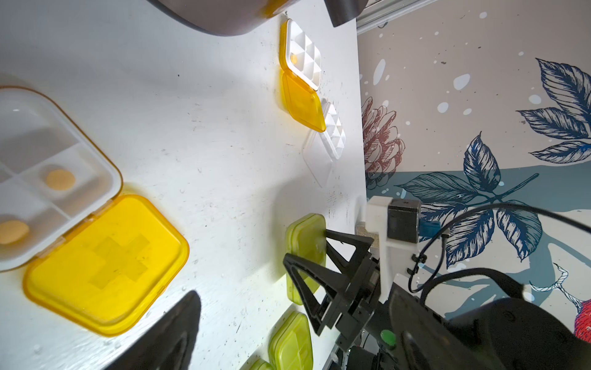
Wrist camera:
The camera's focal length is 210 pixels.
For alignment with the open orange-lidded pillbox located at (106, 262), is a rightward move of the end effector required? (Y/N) N
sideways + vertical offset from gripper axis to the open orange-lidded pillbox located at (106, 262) left by 12.6 cm / down by 2.0 cm
